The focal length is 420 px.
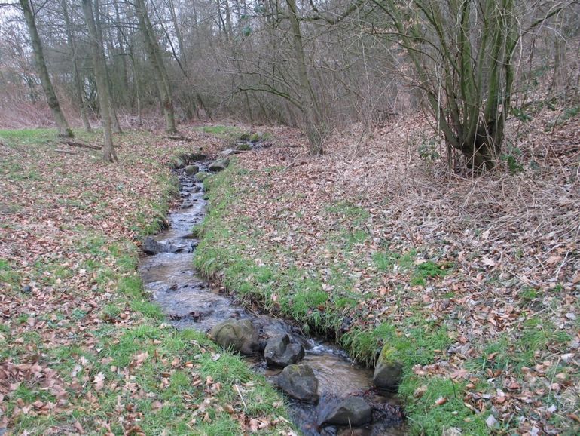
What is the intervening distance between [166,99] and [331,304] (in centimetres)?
1931

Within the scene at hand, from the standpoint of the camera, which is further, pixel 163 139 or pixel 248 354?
pixel 163 139

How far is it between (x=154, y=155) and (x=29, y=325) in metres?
13.9

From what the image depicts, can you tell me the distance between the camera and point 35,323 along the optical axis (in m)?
5.57

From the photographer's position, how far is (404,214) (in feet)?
27.0

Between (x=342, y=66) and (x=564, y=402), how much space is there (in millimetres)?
13389

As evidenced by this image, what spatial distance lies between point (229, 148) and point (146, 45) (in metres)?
8.92

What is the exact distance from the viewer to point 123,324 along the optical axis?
19.9 ft

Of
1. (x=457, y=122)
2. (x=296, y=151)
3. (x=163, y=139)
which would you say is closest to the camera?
(x=457, y=122)

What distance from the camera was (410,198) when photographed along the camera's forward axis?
851 cm

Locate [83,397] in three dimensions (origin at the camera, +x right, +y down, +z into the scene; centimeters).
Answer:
(-218, 189, 445)

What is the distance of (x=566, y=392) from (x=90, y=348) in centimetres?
527

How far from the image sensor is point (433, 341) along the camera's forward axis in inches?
213

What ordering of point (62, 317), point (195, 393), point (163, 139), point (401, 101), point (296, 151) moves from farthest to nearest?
point (163, 139)
point (296, 151)
point (401, 101)
point (62, 317)
point (195, 393)

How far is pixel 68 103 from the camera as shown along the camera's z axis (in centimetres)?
2516

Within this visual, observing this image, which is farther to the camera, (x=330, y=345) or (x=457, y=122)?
(x=457, y=122)

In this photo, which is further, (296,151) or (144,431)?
(296,151)

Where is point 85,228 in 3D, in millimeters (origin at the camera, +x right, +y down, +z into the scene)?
(-4658, 249, 9625)

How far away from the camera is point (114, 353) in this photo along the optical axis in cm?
531

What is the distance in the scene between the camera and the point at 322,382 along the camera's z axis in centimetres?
559

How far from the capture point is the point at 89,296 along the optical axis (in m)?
6.68

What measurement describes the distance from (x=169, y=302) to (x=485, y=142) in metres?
6.55

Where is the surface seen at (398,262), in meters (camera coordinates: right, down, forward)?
(1.83, 0.74, 7.09)
